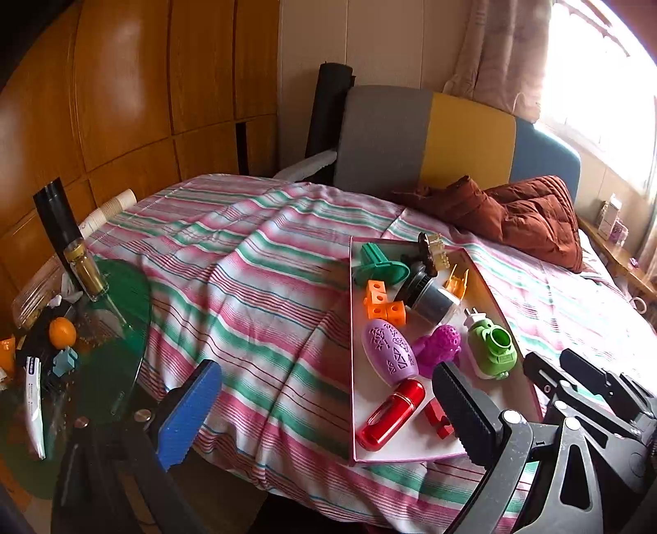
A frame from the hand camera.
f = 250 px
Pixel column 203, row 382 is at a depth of 9 cm.
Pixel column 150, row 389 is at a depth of 21 cm.
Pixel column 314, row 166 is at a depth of 88 cm.
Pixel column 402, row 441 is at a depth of 18 cm.
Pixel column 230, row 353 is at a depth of 24 cm.
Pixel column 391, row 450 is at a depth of 17 cm.
